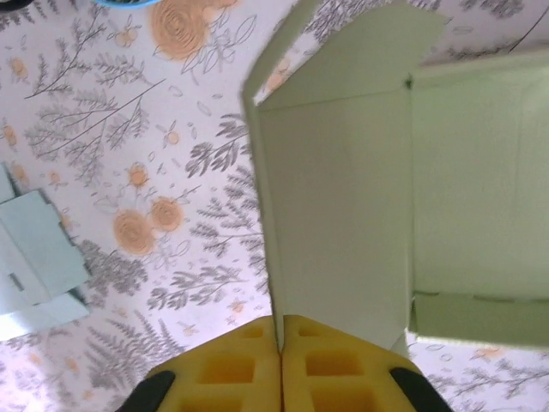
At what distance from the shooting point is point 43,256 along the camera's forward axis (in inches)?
12.05

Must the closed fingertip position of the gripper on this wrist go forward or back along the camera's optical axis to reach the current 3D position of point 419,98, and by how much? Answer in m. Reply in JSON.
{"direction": "forward", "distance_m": 0.095}

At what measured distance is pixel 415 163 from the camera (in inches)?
7.87

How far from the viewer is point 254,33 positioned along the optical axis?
0.211 m

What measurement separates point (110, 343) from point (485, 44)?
0.409m

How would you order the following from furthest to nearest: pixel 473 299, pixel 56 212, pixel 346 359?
pixel 56 212
pixel 473 299
pixel 346 359

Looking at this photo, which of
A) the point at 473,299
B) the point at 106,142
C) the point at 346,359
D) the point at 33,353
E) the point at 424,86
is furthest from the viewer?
the point at 33,353

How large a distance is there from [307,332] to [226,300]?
21.9 centimetres

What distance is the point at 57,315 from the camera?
35.2cm

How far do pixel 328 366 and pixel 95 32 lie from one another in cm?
27.5

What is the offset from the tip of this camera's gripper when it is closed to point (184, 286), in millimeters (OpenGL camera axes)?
(-83, -35, -202)

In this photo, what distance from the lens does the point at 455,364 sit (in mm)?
244

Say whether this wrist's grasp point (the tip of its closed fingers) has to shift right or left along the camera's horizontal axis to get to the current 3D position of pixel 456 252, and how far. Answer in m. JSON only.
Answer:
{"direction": "right", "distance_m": 0.112}

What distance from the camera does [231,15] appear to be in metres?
0.212

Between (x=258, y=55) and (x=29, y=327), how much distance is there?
38.7cm

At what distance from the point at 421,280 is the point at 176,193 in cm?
19.1

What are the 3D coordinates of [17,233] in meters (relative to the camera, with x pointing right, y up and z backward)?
(-0.234, -0.025, -0.298)

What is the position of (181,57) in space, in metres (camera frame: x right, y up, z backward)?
(-0.066, 0.102, -0.230)

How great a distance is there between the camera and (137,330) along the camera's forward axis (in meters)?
0.331

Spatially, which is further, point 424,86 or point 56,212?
point 56,212

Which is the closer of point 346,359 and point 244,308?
point 346,359

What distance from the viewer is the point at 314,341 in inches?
2.94

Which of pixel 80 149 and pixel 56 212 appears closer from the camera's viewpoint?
pixel 80 149

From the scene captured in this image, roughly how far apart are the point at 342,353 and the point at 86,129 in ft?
0.918

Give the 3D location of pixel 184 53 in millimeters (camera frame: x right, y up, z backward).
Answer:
(-64, 104, -229)

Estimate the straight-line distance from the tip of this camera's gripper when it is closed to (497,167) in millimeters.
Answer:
167

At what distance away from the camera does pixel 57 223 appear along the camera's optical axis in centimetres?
31.2
